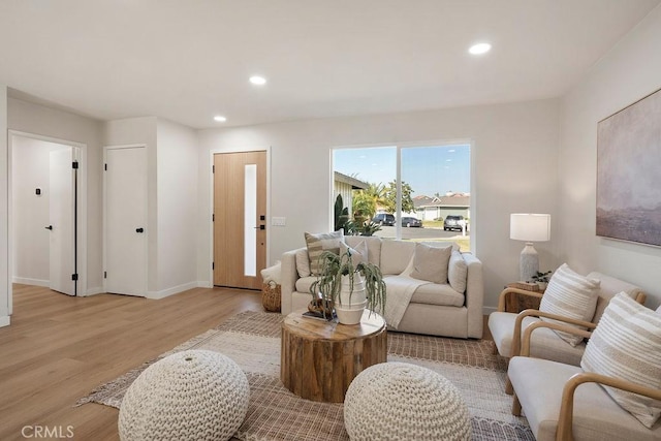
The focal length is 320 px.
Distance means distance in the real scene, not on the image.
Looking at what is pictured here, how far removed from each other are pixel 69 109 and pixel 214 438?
4570 millimetres

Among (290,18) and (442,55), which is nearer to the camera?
(290,18)

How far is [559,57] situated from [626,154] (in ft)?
3.16

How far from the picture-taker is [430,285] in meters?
3.22

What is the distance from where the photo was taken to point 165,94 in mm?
3564

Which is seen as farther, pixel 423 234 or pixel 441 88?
pixel 423 234

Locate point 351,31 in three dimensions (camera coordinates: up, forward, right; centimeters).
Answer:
(135, 230, 15)

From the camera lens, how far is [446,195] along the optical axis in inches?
162

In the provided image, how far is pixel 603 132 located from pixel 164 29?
3.47 m

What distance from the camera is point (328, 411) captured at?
6.31 ft

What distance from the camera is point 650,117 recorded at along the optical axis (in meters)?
2.06

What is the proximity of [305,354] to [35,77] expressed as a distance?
368cm

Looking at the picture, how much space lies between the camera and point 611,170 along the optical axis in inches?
97.7

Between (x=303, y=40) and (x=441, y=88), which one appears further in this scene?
(x=441, y=88)

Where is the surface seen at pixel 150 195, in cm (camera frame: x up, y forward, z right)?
(34, 445, -248)

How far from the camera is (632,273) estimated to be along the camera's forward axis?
2285 millimetres

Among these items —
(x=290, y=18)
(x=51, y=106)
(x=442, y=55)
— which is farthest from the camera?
(x=51, y=106)

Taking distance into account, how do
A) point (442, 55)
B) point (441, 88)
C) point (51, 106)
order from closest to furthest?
point (442, 55) → point (441, 88) → point (51, 106)

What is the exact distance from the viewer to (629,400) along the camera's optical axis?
130 centimetres

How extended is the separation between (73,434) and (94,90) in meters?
3.28

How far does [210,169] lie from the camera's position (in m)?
5.06

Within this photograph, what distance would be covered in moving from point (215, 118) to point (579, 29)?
402cm

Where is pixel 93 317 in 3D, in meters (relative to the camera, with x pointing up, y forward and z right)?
(-1.09, 3.61, -2.65)
